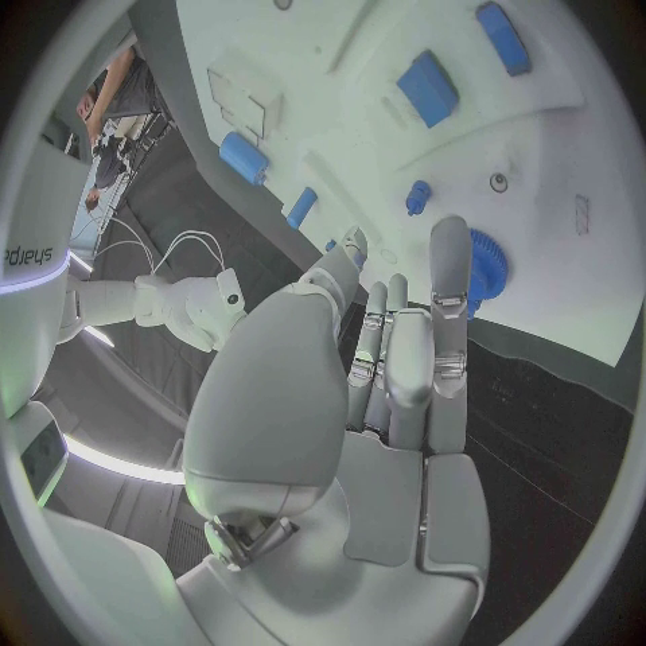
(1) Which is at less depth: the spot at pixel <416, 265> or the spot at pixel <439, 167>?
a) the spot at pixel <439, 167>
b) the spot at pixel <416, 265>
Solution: a
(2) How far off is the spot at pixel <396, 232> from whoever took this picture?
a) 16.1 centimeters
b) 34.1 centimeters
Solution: a
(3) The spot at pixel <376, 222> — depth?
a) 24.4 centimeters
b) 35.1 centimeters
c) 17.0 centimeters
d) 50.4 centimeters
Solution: c
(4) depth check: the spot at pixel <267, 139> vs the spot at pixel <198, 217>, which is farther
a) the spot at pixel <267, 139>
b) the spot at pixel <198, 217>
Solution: b
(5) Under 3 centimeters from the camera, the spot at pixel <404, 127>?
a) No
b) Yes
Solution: a
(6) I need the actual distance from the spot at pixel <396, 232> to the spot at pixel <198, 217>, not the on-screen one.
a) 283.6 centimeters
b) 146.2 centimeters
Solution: b
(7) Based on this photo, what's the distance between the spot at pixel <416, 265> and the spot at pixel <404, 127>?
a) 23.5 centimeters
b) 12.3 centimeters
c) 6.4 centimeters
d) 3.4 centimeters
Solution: b
